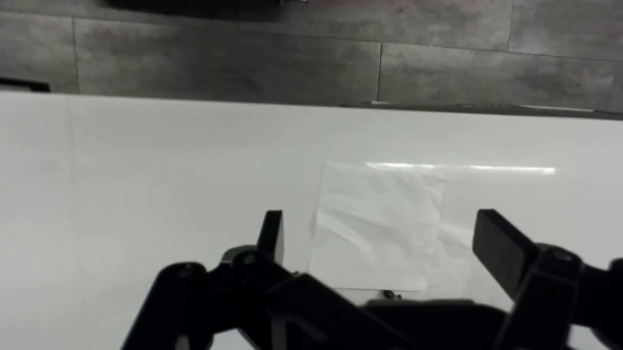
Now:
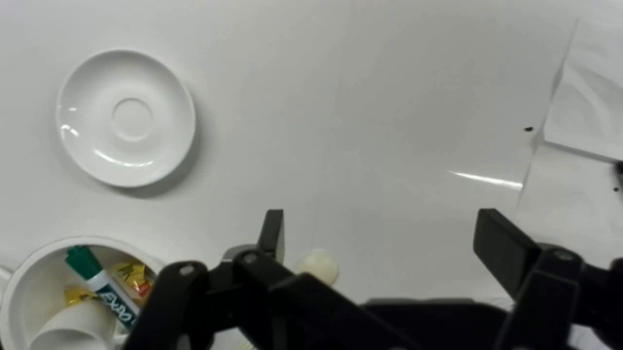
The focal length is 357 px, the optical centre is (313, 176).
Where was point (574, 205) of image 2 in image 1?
hidden
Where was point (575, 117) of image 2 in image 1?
[338, 256]
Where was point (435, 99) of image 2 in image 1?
hidden
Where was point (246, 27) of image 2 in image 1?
out of view
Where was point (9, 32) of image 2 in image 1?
out of view
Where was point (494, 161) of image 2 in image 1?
hidden
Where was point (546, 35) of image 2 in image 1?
[295, 185]
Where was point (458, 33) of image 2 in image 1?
[204, 197]
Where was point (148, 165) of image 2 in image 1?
out of view
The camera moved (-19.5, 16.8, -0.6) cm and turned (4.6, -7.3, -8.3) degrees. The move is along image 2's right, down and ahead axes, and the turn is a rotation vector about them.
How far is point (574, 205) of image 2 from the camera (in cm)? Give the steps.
In image 1: hidden, so can't triangulate
Depth by eye ~ 34.8 cm
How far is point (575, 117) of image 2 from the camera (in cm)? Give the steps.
In image 1: (338, 256)
Lens distortion: small
Without the rotation = (338, 256) rotated by (-4.6, 7.3, 8.3) degrees = (371, 294)
Shift in x = 371 - 575 = -204 px
Pixels from centre = 371 - 313 = 58 px
Depth = (focal length * move right - pixels from centre * move ahead) / shift = (357 * (-19.5) - 58 * (-0.6)) / (-204) = (-6961.5 - (-34.8)) / (-204) = -6926.7 / (-204) = 34.0 cm
